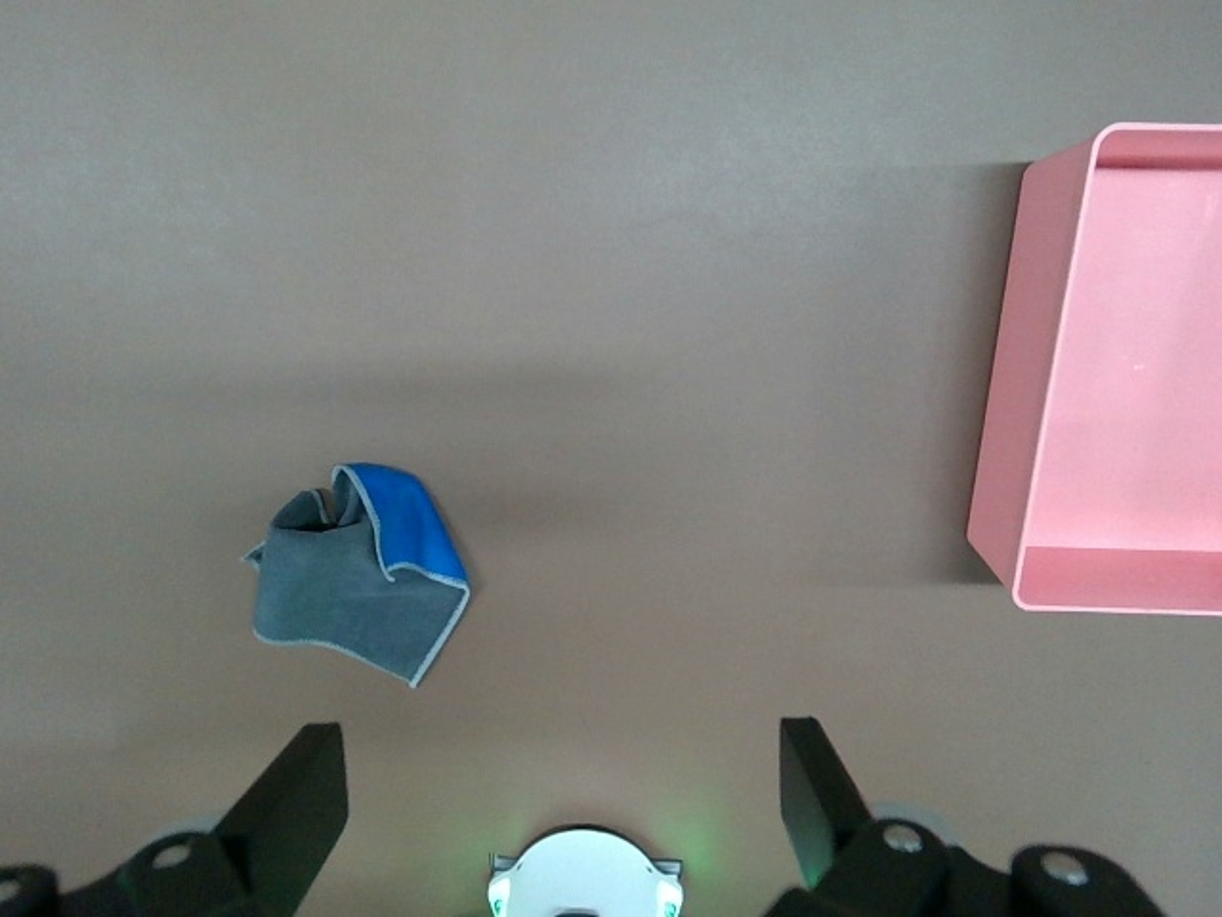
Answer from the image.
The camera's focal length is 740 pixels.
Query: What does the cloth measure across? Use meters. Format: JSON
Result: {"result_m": 0.169}
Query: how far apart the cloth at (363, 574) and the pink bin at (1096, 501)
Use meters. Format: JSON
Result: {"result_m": 0.609}
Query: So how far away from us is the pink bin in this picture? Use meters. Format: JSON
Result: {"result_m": 0.603}
